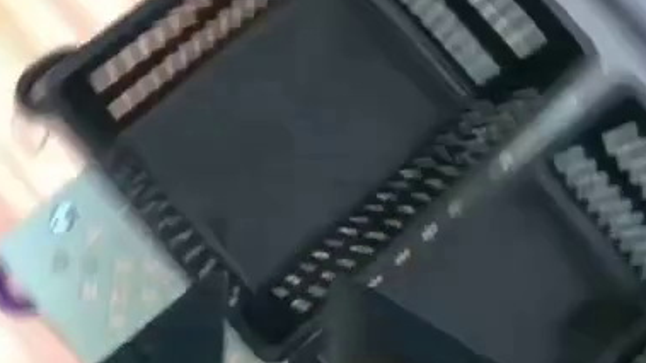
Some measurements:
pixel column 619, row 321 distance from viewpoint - 24.5 cm
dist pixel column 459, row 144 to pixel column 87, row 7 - 28.0 cm
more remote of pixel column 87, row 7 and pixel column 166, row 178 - Pixel column 87, row 7
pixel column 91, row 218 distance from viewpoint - 20.5 cm
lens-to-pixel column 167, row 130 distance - 21.7 cm
